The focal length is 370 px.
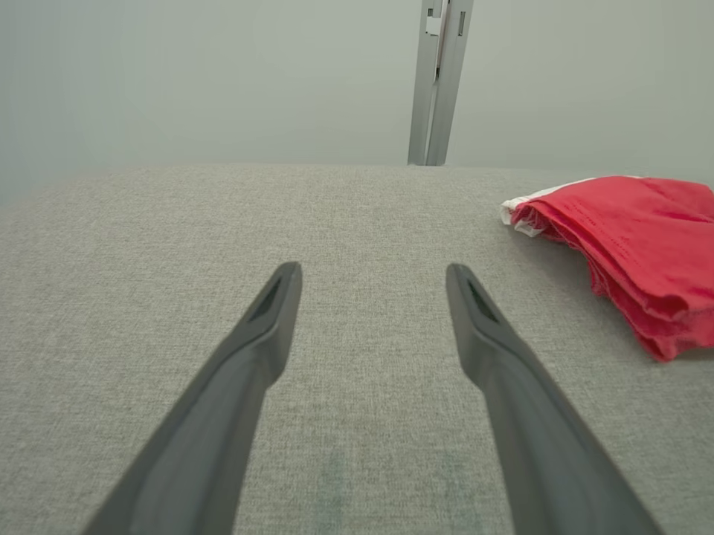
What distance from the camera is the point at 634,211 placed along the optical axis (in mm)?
209

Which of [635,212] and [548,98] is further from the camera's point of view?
[548,98]

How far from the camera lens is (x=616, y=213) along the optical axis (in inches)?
8.27

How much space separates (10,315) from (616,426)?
0.345 m

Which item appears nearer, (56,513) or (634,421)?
(56,513)

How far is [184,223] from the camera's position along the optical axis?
295mm

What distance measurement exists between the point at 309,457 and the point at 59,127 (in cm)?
82.7

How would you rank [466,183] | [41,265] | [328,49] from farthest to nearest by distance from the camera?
[328,49] > [466,183] > [41,265]

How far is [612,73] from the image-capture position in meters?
0.608

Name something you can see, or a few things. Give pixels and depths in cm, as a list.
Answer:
- metal post (445, 82): 62.3 cm
- garment (668, 253): 18.7 cm

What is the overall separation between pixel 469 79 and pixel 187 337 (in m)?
0.629

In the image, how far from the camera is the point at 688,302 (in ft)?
0.531

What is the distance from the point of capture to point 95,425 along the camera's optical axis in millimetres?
168

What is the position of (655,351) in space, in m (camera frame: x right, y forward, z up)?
(0.158, 0.187, -0.045)

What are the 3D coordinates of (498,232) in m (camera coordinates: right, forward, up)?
(0.112, 0.282, 0.028)

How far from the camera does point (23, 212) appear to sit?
32.9 centimetres

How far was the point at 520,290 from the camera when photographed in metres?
0.232

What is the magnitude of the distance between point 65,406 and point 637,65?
873 mm
